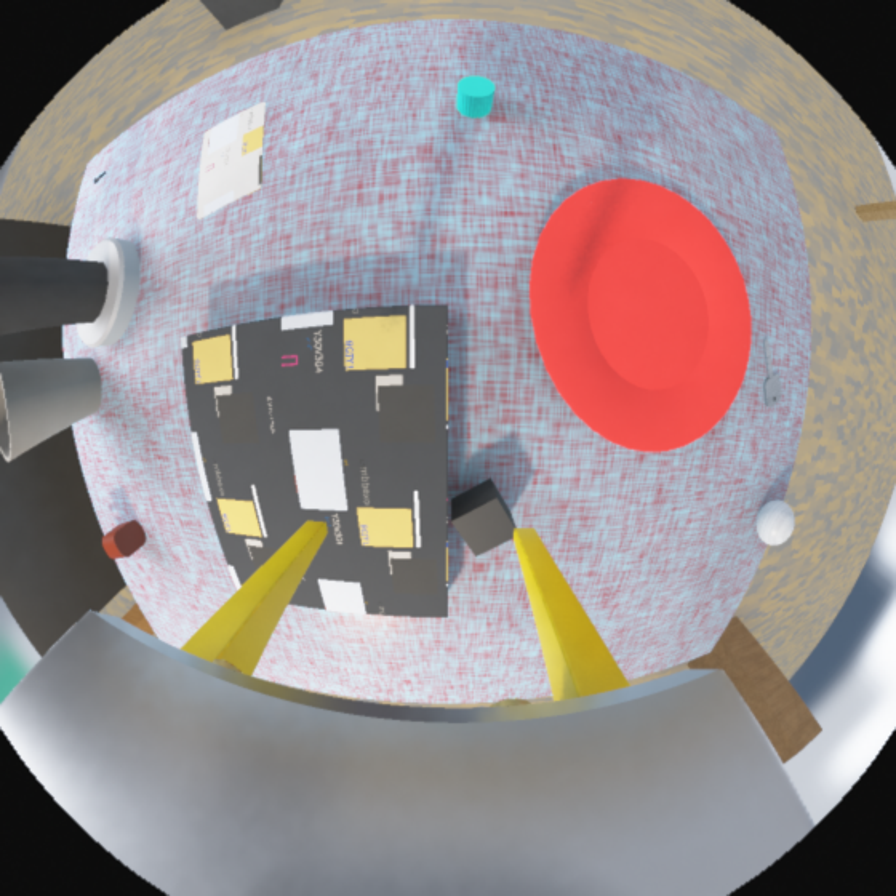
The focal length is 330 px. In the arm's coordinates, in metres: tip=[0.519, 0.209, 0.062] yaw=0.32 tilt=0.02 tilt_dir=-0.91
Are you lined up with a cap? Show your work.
Cap: at (476, 96)
Where the gripper would land: (428, 469)
Gap right in the picture: about 0.022 m
Gap up in the picture: about 0.206 m
Picture right, in the arm's axes = (cos(yaw), sin(yaw)) = (cos(0.32), sin(0.32)) = (0.949, 0.315)
Picture up, in the arm's axes = (-sin(yaw), cos(yaw)) = (-0.315, 0.949)
Move = gap right * picture right + gap up * picture up = 0.022 * (0.949, 0.315) + 0.206 * (-0.315, 0.949) = (-0.044, 0.202) m
New position = tip + move = (0.519, 0.209) + (-0.044, 0.202) = (0.475, 0.411) m
Length of the move = sqrt((-0.044)^2 + 0.202^2) = 0.207 m
Lined up (within 0.02 m)? 0.207 >= 0.02, so no
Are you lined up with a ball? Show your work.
Ball: at (775, 522)
Where the gripper would land: (428, 469)
Gap right in the picture: about 0.283 m
Gap up in the picture: about -0.049 m
Picture right, in the arm's axes = (cos(yaw), sin(yaw)) = (cos(0.32), sin(0.32)) = (0.949, 0.315)
Picture up, in the arm's axes = (-sin(yaw), cos(yaw)) = (-0.315, 0.949)
Move = gap right * picture right + gap up * picture up = 0.283 * (0.949, 0.315) + (-0.049) * (-0.315, 0.949) = (0.284, 0.043) m
New position = tip + move = (0.519, 0.209) + (0.284, 0.043) = (0.803, 0.252) m
Length of the move = sqrt(0.284^2 + 0.043^2) = 0.287 m
Lined up (within 0.02 m)? 0.287 >= 0.02, so no
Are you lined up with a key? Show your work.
Key: at (772, 380)
Where the gripper would land: (428, 469)
Gap right in the picture: about 0.260 m
Gap up in the picture: about 0.062 m
Picture right, in the arm's axes = (cos(yaw), sin(yaw)) = (cos(0.32), sin(0.32)) = (0.949, 0.315)
Picture up, in the arm's axes = (-sin(yaw), cos(yaw)) = (-0.315, 0.949)
Move = gap right * picture right + gap up * picture up = 0.260 * (0.949, 0.315) + 0.062 * (-0.315, 0.949) = (0.227, 0.141) m
New position = tip + move = (0.519, 0.209) + (0.227, 0.141) = (0.746, 0.350) m
Length of the move = sqrt(0.227^2 + 0.141^2) = 0.267 m
Lined up (within 0.02 m)? 0.267 >= 0.02, so no
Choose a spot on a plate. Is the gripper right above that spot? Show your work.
Plate: at (640, 314)
Where the gripper would land: (428, 469)
Gap right in the picture: about 0.118 m
Gap up in the picture: about 0.085 m
Picture right, in the arm's axes = (cos(yaw), sin(yaw)) = (cos(0.32), sin(0.32)) = (0.949, 0.315)
Picture up, in the arm's axes = (-sin(yaw), cos(yaw)) = (-0.315, 0.949)
Move = gap right * picture right + gap up * picture up = 0.118 * (0.949, 0.315) + 0.085 * (-0.315, 0.949) = (0.085, 0.118) m
New position = tip + move = (0.519, 0.209) + (0.085, 0.118) = (0.604, 0.327) m
Length of the move = sqrt(0.085^2 + 0.118^2) = 0.145 m
Lined up (within 0.02 m)? 0.145 >= 0.02, so no
